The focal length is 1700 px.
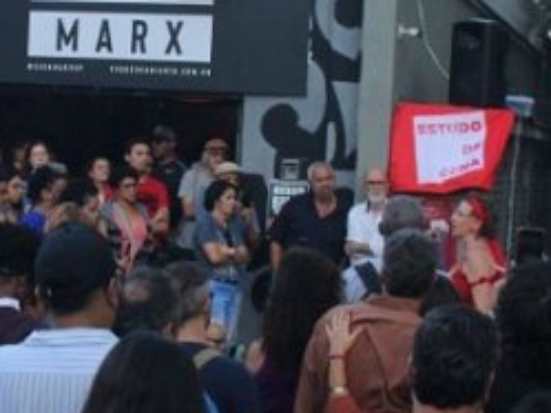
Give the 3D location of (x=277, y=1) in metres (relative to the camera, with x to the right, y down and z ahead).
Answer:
(0.02, -1.96, 16.32)

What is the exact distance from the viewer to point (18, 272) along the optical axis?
6.10 meters

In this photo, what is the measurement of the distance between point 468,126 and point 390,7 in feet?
4.95

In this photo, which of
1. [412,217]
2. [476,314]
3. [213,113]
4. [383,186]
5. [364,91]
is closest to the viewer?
[476,314]

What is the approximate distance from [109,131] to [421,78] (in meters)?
4.03

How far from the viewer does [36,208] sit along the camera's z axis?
1156 cm

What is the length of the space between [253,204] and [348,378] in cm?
820

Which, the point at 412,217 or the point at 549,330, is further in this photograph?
the point at 412,217

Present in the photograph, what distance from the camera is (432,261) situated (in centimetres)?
619

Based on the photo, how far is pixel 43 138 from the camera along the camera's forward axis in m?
19.4

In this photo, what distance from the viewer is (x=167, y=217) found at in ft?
43.4

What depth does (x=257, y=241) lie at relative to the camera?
42.9 feet

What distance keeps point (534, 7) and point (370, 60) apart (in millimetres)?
11929

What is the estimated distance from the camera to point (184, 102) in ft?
62.6

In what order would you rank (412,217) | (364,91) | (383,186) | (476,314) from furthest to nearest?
(364,91) → (383,186) → (412,217) → (476,314)

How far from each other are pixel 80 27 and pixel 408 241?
35.1ft

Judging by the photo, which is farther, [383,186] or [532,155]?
[532,155]

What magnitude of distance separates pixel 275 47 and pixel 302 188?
1.50 meters

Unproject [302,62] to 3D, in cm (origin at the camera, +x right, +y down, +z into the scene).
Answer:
(25, -137, 1634)

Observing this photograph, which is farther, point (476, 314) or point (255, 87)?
point (255, 87)

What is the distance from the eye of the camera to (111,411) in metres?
4.14

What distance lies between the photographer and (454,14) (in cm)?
1975

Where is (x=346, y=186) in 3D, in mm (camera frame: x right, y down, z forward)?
(664, -187, 16188)
